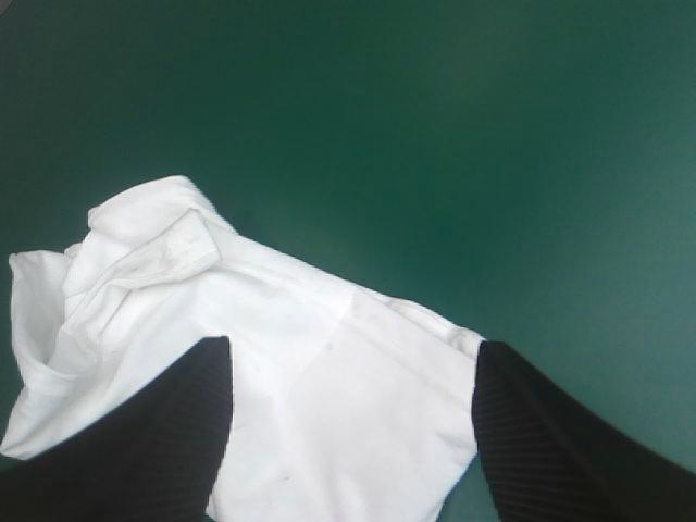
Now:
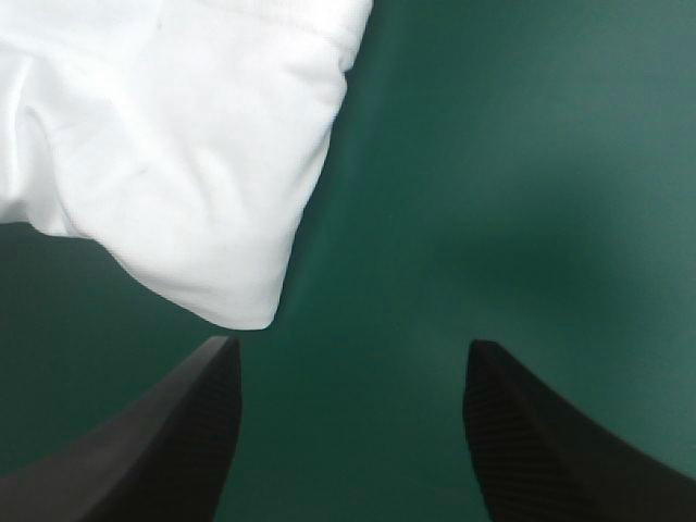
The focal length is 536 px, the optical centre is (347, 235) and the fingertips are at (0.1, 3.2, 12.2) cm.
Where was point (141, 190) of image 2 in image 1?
[283, 498]
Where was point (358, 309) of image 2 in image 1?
out of view
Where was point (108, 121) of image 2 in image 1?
[269, 424]
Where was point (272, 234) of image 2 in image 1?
out of view
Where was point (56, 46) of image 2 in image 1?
[242, 343]
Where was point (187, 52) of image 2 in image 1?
[349, 384]
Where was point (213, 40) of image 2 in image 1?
[375, 383]
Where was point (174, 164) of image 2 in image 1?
[315, 480]
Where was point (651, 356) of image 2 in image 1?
out of view
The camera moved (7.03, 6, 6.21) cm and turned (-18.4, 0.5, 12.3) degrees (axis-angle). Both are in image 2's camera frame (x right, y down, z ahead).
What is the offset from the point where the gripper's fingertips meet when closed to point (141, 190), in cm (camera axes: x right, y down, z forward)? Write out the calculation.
In image 1: (283, 498)
Lens distortion: small
Without the rotation = (283, 498) rotated by (18.4, -0.5, -12.3) degrees = (319, 316)
Disparity in x = 319 - 141 = 178 px
Pixels from centre = 319 - 347 = -28 px
Depth = (focal length * move right - pixels from centre * move ahead) / disparity = (536 * 7.03 - (-28) * 6.21) / 178 = (3768.08 - (-173.88)) / 178 = 3941.96 / 178 = 22.1 cm
Right of the camera = (x - centre x) * depth / focal length = (141 - 347) * 22.1 / 536 = -8.5 cm
Down from the camera = (y - centre y) * depth / focal length = (190 - 235) * 22.1 / 536 = -1.9 cm
From the fingertips = (right, down, depth) - fingertips = (-8.5, -1.9, 22.1) - (0.1, 3.2, 12.2) = (-8.6, -5.1, 9.9) cm
Between the fingers? no
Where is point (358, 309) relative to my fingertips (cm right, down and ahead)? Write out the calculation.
In image 1: out of view, so can't triangulate
Depth by eye ≈ 23.3 cm
Right of the camera = (x - centre x) * depth / focal length = (358 - 347) * 23.3 / 536 = 0.5 cm
Down from the camera = (y - centre y) * depth / focal length = (309 - 235) * 23.3 / 536 = 3.2 cm
From the fingertips = (right, down, depth) - fingertips = (0.5, 3.2, 23.3) - (0.1, 3.2, 12.2) = (0.4, 0.0, 11.1) cm
Between the fingers? no
